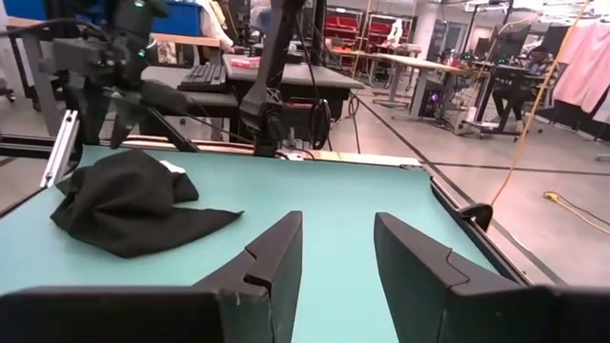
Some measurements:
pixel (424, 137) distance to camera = 13 feet
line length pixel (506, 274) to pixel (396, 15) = 18 feet
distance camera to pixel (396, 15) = 16 feet
